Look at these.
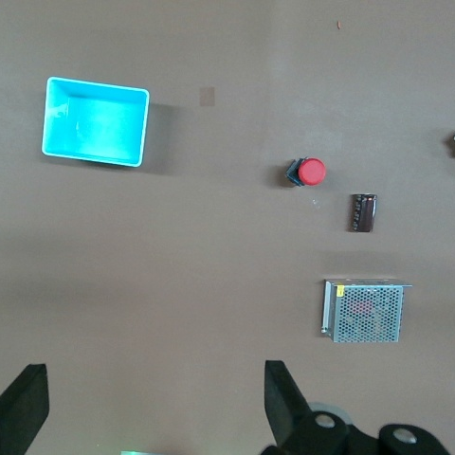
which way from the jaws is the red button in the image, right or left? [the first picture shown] right
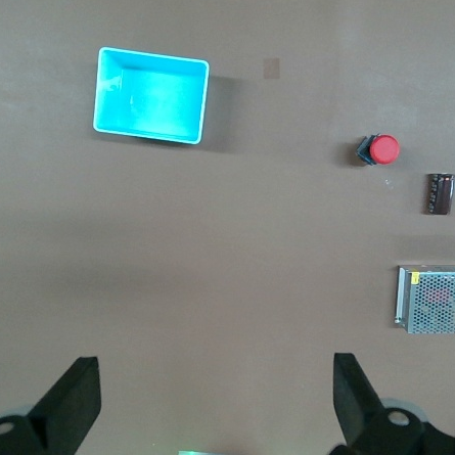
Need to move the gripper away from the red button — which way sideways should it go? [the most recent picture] left
